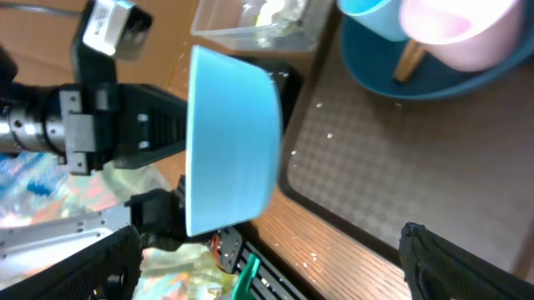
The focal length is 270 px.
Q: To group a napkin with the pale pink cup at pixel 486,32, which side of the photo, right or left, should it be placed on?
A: Right
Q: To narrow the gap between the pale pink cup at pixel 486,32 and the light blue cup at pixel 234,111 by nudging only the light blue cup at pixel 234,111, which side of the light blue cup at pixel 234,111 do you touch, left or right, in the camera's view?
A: Left
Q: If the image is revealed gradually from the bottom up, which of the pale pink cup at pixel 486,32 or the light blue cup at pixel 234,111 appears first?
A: The light blue cup
